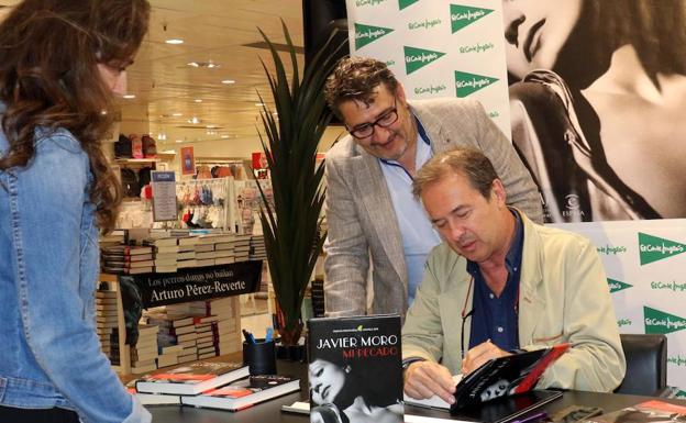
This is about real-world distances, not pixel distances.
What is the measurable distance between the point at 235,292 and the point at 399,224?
14.7 ft

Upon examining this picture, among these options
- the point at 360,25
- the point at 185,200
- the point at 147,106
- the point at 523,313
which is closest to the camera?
the point at 523,313

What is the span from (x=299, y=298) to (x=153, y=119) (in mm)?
14669

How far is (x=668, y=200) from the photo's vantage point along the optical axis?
317 cm

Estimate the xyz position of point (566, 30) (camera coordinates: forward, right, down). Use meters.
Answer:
(3.38, 0.90, -0.73)

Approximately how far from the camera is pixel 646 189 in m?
3.22

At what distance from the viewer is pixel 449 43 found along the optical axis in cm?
369

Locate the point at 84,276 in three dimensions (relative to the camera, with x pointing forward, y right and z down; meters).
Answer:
(1.47, -0.45, 0.11)

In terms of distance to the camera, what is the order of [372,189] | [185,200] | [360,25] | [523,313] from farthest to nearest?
[185,200] > [360,25] > [372,189] > [523,313]

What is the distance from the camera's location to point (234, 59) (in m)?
11.0

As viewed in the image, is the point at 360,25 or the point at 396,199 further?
the point at 360,25

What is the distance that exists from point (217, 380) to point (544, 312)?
872 millimetres

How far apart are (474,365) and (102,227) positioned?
91 cm

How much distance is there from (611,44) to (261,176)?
38.6 feet

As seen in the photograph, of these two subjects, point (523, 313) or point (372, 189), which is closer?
point (523, 313)

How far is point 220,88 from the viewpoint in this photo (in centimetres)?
1359

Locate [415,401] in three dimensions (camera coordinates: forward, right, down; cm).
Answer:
(195, 17, 44)

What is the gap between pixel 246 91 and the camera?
14062 mm

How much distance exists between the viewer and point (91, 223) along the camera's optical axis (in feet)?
4.87

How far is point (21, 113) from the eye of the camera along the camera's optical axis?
1367mm

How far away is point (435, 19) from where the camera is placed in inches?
146

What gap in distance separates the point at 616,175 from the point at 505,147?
0.59 meters

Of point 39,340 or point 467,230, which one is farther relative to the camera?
point 467,230
